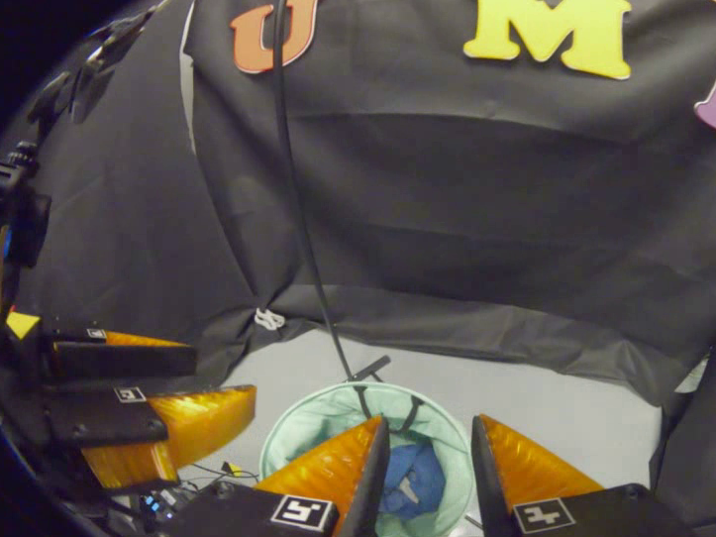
Input: how far apart the spot at <571, 306> and the spot at <609, 145>
Give it in cm. No need to be exact.
Output: 62
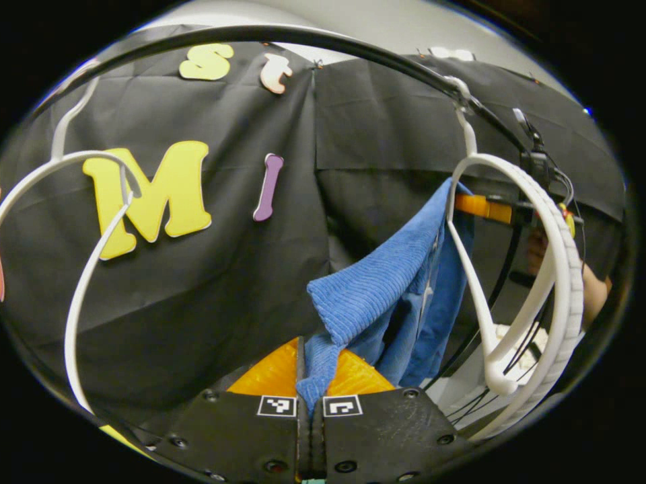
Input: how far apart the spot at <339, 402> and the spot at <182, 332>
Give it in cm. No need to be exact.
Output: 62
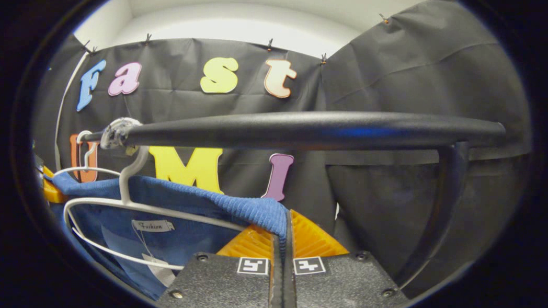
Input: how far apart the spot at <243, 183> and the spot at <269, 237>
Give it in cm. No need to be exact.
Output: 64
